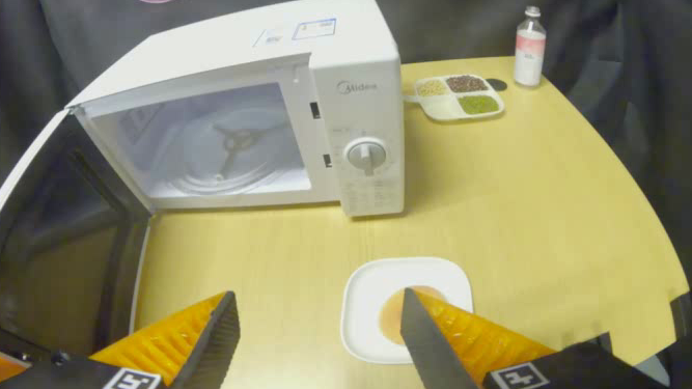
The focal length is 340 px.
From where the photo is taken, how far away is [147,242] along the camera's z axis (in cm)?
48.0

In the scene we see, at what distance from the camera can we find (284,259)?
43.4 centimetres

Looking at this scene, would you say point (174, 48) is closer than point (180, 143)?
Yes

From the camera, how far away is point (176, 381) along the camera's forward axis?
0.075 m

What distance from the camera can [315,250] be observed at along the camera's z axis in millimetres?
438

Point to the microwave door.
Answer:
[51, 247]

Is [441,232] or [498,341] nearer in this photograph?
[498,341]

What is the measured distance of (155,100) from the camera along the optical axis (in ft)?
1.073

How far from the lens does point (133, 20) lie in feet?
1.838

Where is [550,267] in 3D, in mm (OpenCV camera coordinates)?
(258, 110, 351)

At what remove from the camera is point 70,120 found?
0.313 metres

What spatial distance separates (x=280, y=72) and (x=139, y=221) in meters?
0.373

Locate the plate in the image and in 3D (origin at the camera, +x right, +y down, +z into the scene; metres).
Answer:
(368,299), at (0.029, 0.141, 0.375)

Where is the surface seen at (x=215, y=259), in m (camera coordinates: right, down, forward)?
(-0.186, 0.112, 0.448)

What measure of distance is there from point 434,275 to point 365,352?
0.425 ft

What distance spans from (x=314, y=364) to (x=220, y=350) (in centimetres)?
26.1

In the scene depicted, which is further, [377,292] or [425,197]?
[425,197]

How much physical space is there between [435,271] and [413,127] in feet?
1.004

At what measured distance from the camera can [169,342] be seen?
9.7 cm

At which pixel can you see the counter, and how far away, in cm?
(534, 195), 42.7 cm
